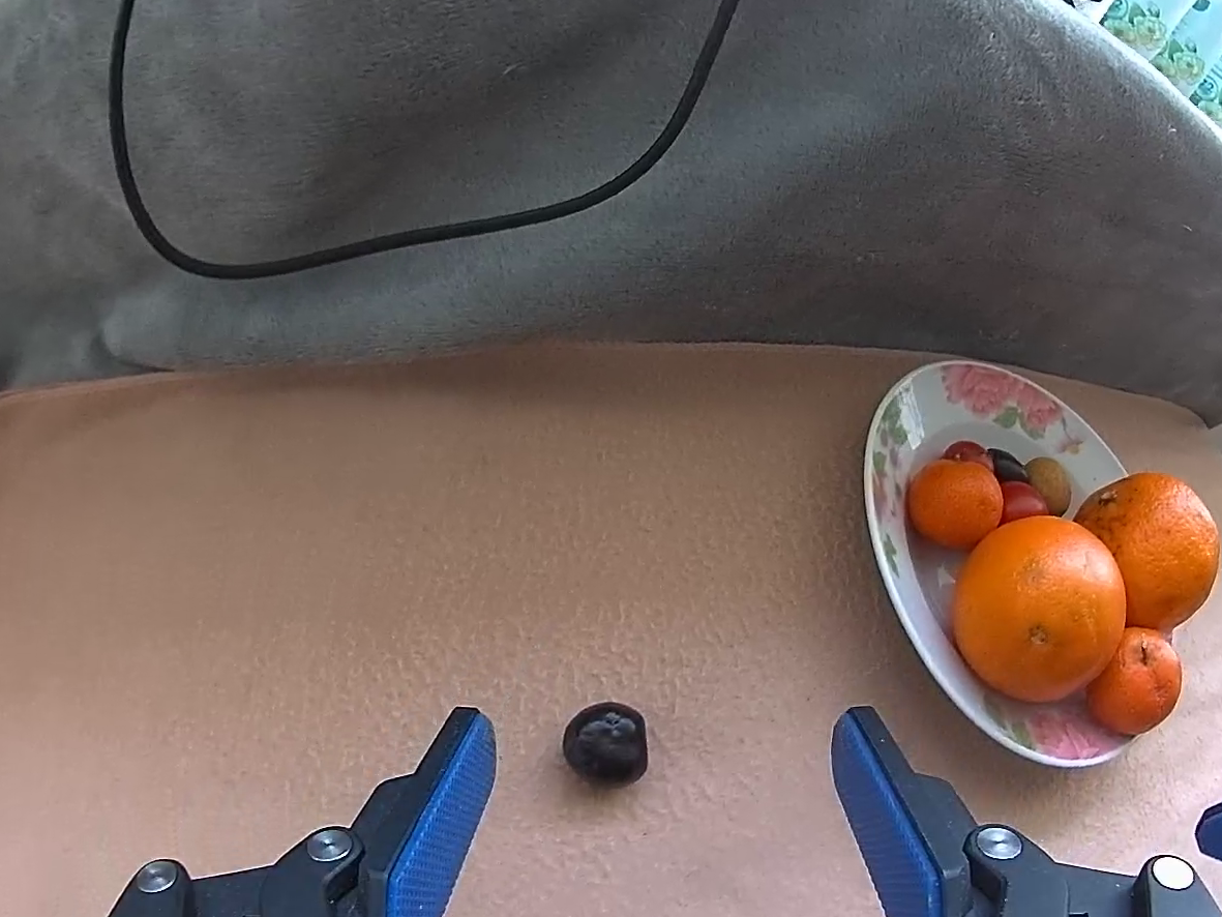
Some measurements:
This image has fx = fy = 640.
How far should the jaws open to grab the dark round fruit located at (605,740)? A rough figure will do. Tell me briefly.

Looks like 0.02 meters.

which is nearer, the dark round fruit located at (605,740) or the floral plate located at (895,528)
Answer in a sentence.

The dark round fruit is closer.

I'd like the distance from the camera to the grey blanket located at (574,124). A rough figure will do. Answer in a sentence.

The depth is 0.16 meters.

